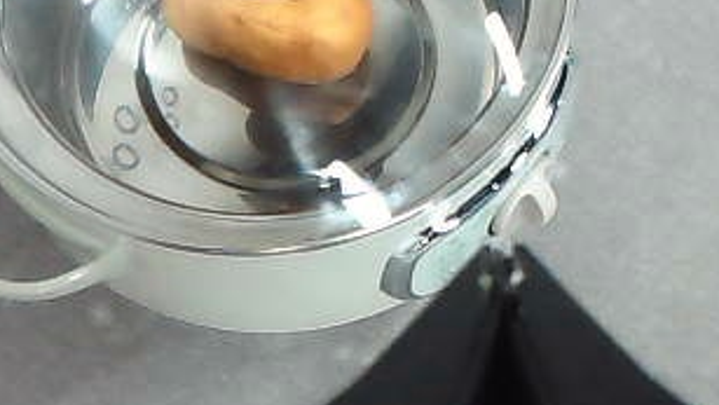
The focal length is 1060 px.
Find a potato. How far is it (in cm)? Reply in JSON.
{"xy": [305, 36], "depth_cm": 43.2}
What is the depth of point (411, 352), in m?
0.10
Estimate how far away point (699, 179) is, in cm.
53.5
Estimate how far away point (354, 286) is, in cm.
41.0
